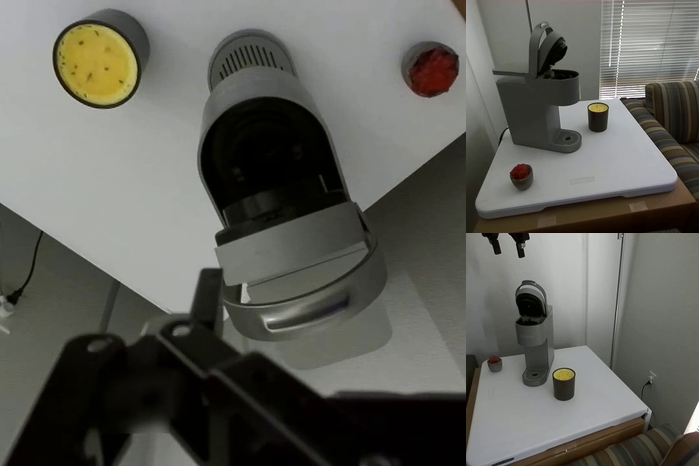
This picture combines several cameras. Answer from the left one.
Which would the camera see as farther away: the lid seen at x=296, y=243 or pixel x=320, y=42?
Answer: Pixel x=320, y=42
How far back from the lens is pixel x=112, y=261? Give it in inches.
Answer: 30.7 inches
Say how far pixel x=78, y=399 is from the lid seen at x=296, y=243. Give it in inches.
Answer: 7.7 inches
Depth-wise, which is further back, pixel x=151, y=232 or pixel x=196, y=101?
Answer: Pixel x=151, y=232
